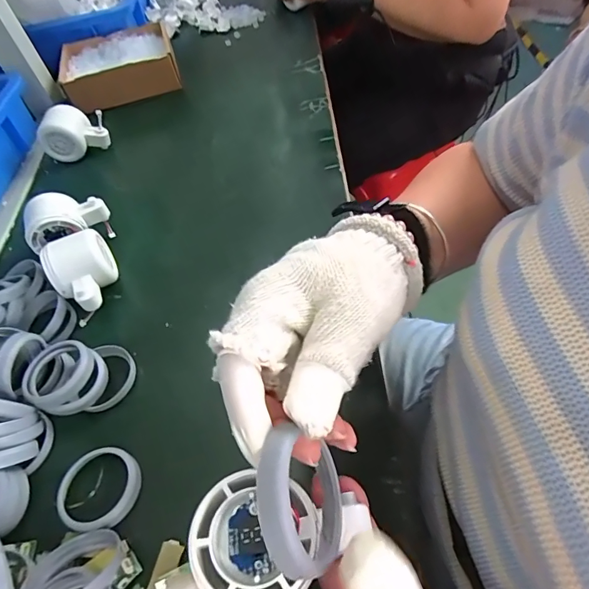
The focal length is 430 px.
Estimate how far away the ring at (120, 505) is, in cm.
32.3
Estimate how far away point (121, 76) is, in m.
0.648
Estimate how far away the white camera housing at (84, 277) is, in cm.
42.3
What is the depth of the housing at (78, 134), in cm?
57.8
